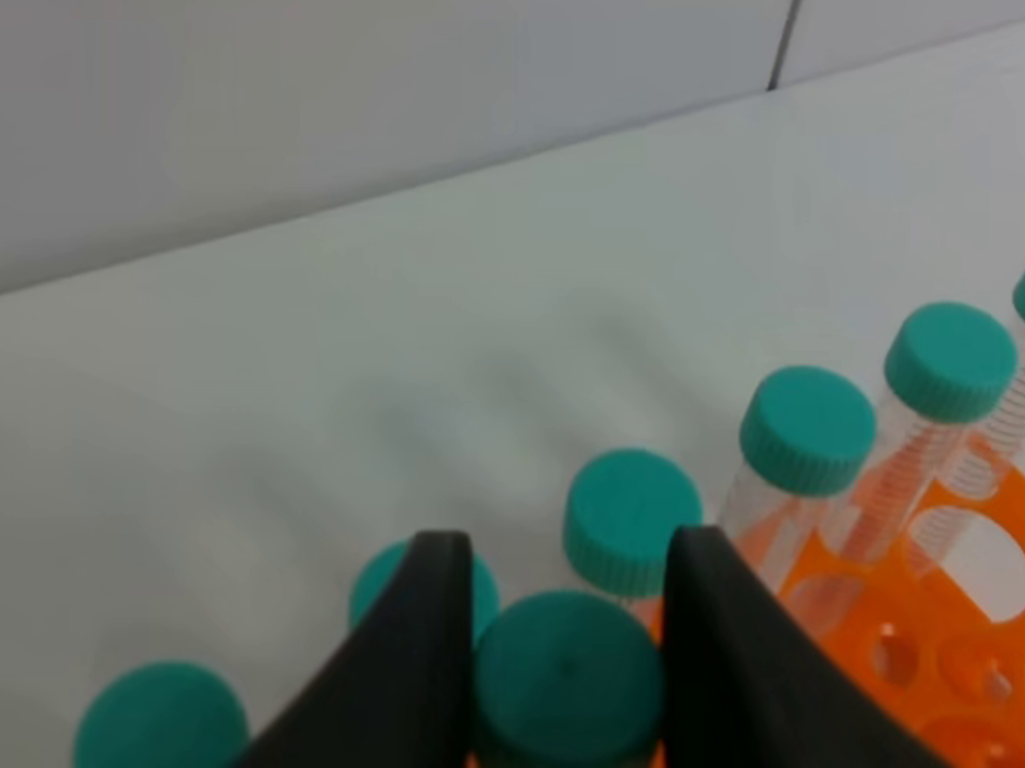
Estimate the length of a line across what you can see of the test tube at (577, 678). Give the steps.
Real span ~ 1.9 cm
Endpoints: (473, 678), (662, 678)
Span in the image = 662 - 473 = 189 px
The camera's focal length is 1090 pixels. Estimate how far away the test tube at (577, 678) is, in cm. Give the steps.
Depth = focal length * real span / span in the image = 1090 * 1.9 / 189 = 11.0 cm
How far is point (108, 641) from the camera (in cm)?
26.2
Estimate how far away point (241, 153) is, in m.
0.37
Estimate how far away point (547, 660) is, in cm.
11.3
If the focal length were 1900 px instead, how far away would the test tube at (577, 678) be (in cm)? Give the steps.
Depth = focal length * real span / span in the image = 1900 * 1.9 / 189 = 19.1 cm
